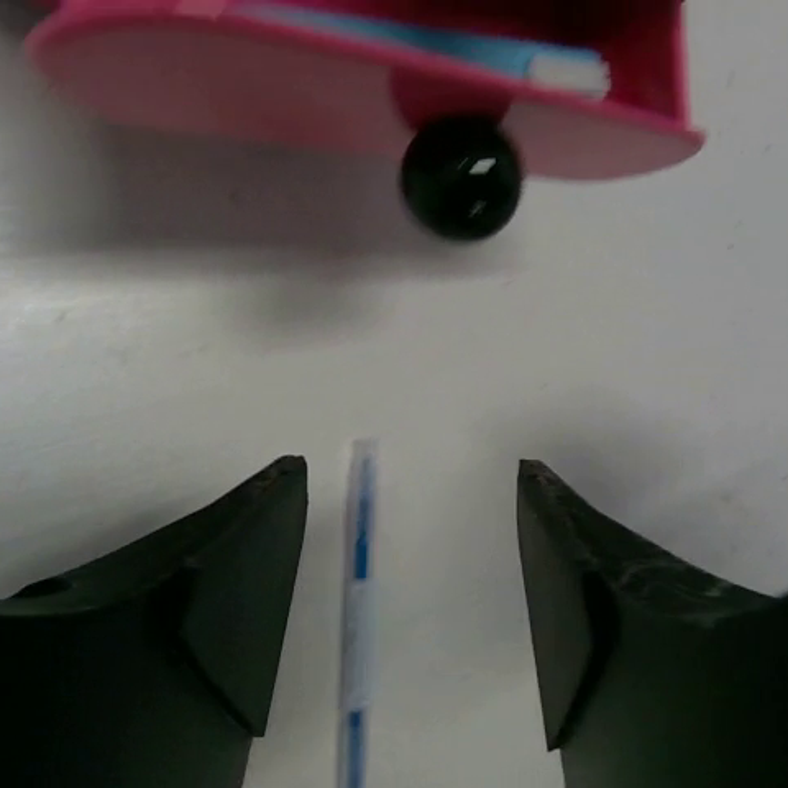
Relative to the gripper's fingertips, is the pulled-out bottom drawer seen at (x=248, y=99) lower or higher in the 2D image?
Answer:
Higher
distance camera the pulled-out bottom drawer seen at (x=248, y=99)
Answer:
13.2 cm
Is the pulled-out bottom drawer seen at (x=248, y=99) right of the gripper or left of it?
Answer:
Left
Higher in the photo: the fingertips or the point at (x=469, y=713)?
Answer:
The fingertips
